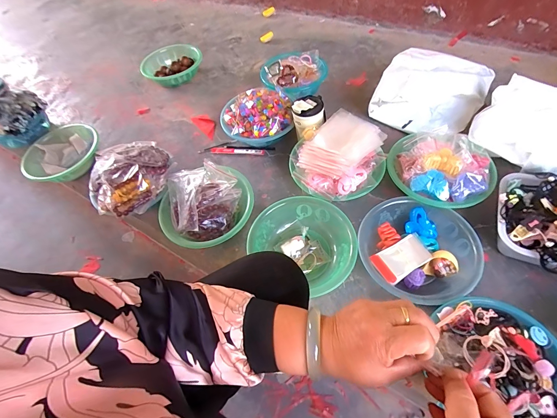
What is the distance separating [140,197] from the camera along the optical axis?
75.2 cm

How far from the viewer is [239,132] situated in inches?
33.49

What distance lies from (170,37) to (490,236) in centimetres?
163.9

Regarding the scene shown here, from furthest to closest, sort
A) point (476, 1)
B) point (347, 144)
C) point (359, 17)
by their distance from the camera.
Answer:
point (359, 17) → point (476, 1) → point (347, 144)

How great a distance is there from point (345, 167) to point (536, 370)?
0.452m

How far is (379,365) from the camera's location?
0.264 meters

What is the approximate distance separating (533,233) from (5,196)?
6.132 ft

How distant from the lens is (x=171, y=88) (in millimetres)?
1205

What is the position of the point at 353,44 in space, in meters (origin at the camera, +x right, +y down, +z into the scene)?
(0.304, -0.663, 1.158)

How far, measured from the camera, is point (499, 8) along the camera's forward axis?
977mm

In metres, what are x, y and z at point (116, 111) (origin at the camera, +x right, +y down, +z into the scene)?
(-0.648, -0.389, 1.150)

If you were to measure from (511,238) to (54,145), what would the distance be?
1378 millimetres

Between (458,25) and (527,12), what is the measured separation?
198 mm

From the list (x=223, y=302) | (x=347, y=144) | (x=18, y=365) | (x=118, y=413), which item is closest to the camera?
(x=18, y=365)

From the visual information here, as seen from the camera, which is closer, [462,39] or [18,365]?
[18,365]

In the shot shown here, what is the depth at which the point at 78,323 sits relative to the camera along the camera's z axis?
216 mm

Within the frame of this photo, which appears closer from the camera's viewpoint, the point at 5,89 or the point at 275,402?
the point at 275,402

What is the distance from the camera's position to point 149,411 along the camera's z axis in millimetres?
238

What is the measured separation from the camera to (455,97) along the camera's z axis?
0.846 meters

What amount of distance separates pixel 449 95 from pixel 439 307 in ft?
2.093

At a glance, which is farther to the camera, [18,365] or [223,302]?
[223,302]

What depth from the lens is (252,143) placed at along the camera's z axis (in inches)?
34.27

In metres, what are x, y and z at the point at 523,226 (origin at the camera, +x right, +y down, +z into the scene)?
(0.495, 0.035, 0.581)
